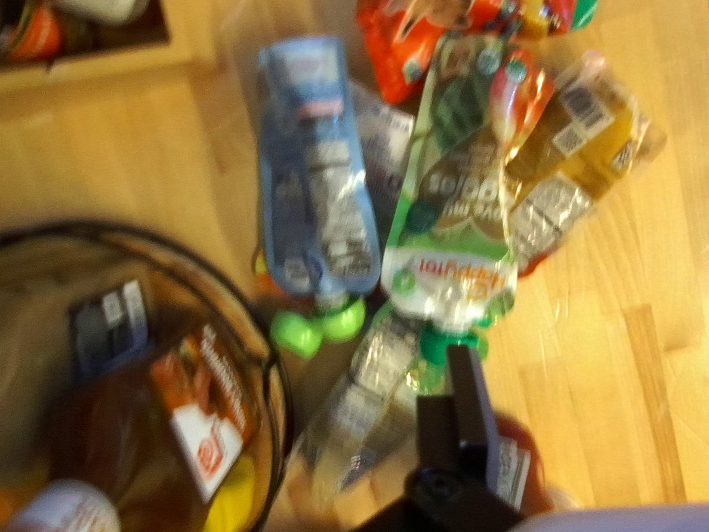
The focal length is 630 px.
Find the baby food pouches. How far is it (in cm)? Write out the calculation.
Pixel: (321, 171)
Edge pixels: (306, 38), (328, 339)
Size in the image = sqrt((328 - 306)^2 + (339 - 38)^2) = 302 px
Physical size: about 15.6 cm
Distance from the camera = focal length * physical size / size in the image = 630 * 15.6 / 302 = 32.5 cm
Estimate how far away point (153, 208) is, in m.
0.377
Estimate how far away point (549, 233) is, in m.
0.353
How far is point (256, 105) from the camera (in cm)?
35.7
